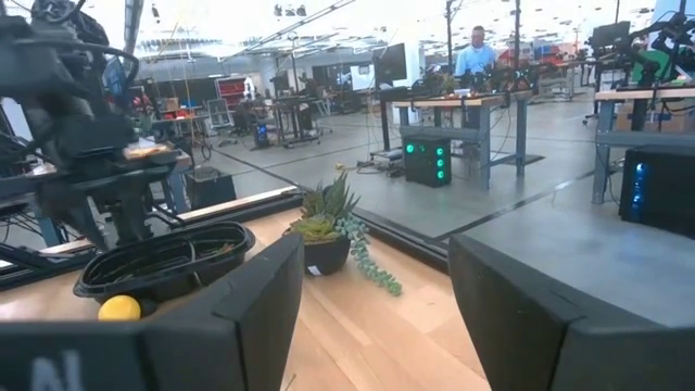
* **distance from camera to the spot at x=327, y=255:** 488mm
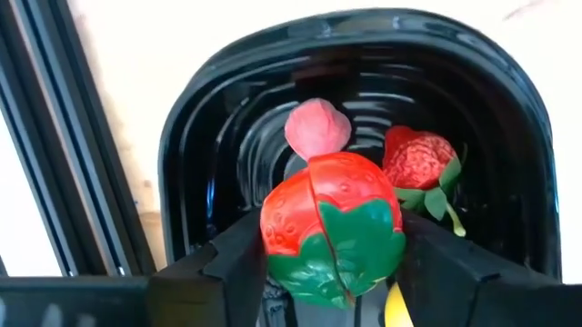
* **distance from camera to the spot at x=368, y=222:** 76mm
